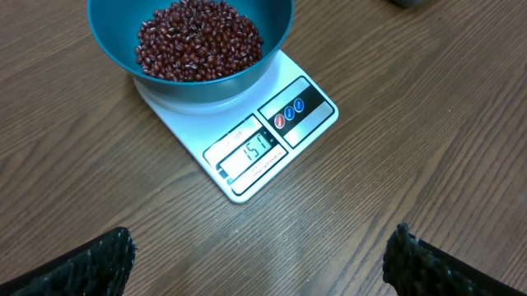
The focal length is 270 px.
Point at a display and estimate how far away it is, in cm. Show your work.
Position in the image: (253, 149)
Edges: (225, 172), (265, 139)
Size in pixels = sqrt((265 - 225)^2 + (172 - 139)^2) = 52 px
Physical size: about 5.2 cm
Depth = focal length * physical size / size in pixels = 270 * 5.2 / 52 = 27.0 cm
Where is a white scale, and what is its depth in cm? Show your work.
Position in the image: (245, 132)
Edges: (184, 146), (287, 57)
Size in pixels = sqrt((287 - 184)^2 + (146 - 57)^2) = 136 px
Physical size: about 15.0 cm
Depth = focal length * physical size / size in pixels = 270 * 15.0 / 136 = 29.8 cm
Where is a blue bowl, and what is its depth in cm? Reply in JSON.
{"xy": [116, 16], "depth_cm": 24.0}
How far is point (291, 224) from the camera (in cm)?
26.3
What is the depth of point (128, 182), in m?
0.27
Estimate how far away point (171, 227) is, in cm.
25.4
